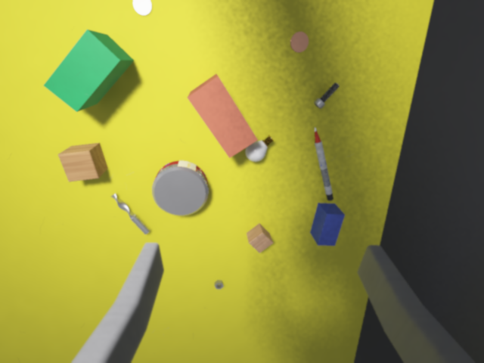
From the end effector fingertips to the block near (x=221, y=116) it is 26 cm.
Looking down the gripper's axis, the fingertips are behind the can by 27 cm.
Measured along the approach axis, the fingertips are short of the cube near (x=83, y=162) by 25 cm.
